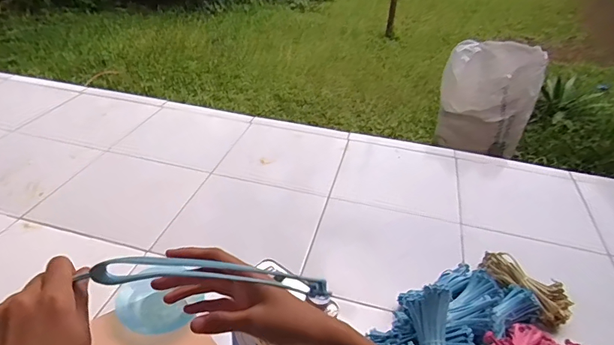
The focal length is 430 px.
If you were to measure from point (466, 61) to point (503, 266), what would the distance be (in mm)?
1024

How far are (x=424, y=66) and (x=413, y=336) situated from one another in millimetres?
2286

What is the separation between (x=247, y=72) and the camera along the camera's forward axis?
262.6 cm

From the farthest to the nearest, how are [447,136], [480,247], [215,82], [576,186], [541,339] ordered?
1. [215,82]
2. [447,136]
3. [576,186]
4. [480,247]
5. [541,339]

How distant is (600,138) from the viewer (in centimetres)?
201.6

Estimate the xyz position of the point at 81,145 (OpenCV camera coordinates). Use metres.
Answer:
(-0.769, -0.091, 1.439)

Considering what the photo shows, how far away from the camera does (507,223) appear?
1.616 metres

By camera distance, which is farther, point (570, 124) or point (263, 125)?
point (570, 124)

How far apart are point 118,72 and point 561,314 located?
2328 millimetres

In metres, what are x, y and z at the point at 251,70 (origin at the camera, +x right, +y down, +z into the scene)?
(-0.339, -0.624, 2.657)

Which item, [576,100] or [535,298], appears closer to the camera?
[535,298]

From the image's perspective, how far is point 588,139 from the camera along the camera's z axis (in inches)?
80.16

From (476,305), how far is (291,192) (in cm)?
65.4

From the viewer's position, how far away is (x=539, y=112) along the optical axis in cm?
222.8

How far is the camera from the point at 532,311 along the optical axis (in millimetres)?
949

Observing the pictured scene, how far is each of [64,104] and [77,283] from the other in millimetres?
1610

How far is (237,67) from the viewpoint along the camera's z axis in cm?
266.3

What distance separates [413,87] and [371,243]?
1663 millimetres

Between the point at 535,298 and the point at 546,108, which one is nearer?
the point at 535,298

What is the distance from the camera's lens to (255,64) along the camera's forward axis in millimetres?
2730

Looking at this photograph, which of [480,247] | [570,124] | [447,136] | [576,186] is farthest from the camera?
[570,124]

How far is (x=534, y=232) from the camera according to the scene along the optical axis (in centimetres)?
160.3

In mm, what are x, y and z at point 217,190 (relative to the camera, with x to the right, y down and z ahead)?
(-295, 58, 1404)
